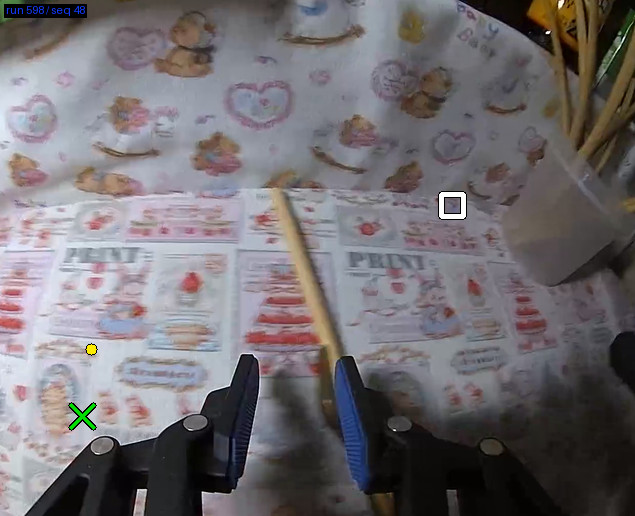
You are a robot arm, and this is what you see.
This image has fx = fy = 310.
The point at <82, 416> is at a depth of 10 centimetres.
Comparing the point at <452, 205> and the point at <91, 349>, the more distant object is the point at <452, 205>.
